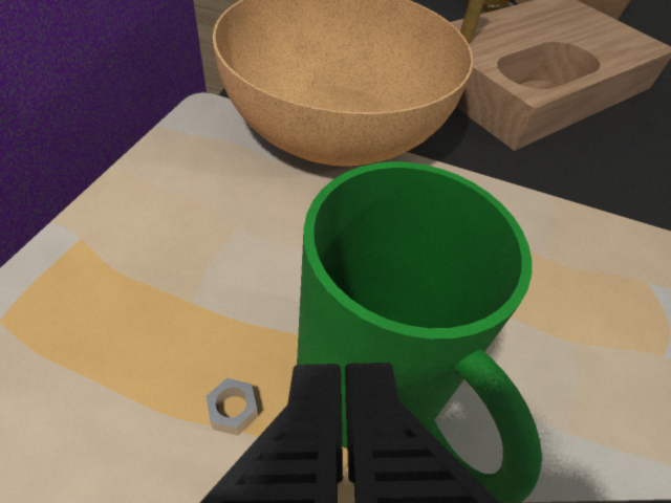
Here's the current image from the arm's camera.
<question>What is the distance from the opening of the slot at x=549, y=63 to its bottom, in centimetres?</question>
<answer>3.5 cm</answer>
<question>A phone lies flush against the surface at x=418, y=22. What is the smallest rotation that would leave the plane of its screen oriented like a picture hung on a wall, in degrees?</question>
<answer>5 deg</answer>
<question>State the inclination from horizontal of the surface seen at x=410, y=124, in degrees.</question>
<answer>86 deg</answer>
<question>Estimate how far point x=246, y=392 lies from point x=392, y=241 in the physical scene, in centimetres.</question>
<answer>8.9 cm</answer>
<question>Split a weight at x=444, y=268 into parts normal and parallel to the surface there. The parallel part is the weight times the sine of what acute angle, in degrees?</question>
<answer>90 deg</answer>
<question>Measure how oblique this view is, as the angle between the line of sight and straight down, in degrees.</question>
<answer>39 deg</answer>
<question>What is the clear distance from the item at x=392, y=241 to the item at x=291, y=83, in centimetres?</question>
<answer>7.9 cm</answer>
